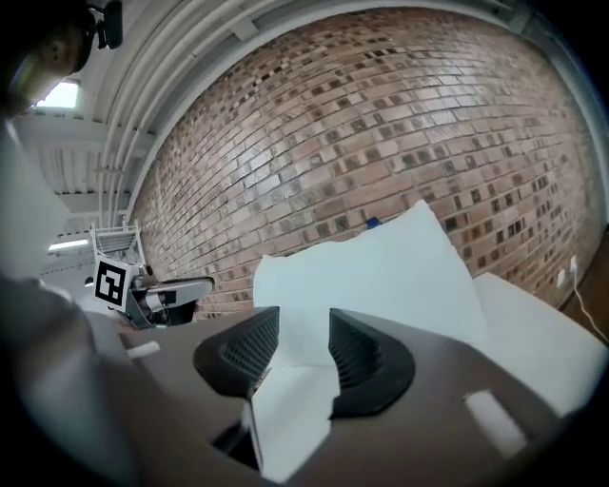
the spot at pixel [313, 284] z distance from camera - 38 centimetres.
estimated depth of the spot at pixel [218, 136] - 60 centimetres.
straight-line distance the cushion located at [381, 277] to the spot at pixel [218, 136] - 96 centimetres.
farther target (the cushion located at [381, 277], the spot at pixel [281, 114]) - The spot at pixel [281, 114].
